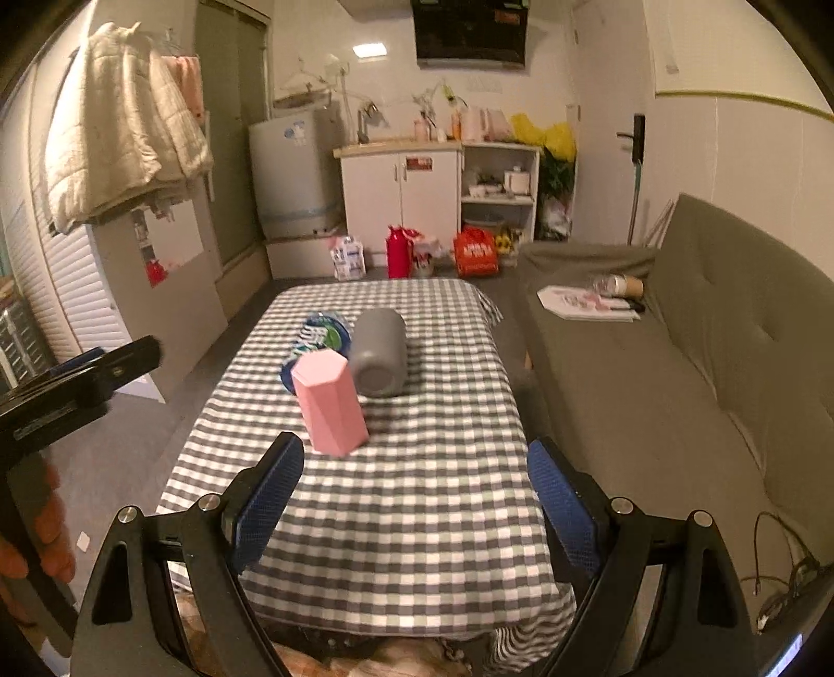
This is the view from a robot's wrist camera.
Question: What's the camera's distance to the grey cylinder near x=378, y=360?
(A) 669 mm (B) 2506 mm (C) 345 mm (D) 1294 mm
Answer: C

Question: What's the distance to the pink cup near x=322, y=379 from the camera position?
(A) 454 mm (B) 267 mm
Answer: B

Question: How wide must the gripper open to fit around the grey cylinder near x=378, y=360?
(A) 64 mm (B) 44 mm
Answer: A

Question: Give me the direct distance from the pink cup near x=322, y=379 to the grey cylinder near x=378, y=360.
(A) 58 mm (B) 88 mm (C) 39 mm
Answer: B

